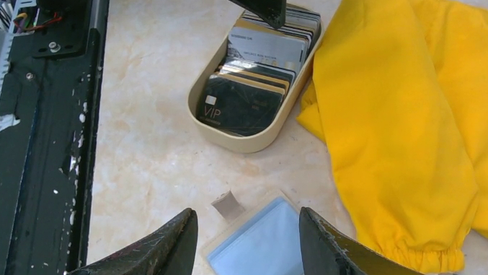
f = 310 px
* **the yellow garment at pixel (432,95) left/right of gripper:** right
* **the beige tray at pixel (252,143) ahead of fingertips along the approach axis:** 15.2 cm
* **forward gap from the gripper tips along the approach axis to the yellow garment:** 15.4 cm
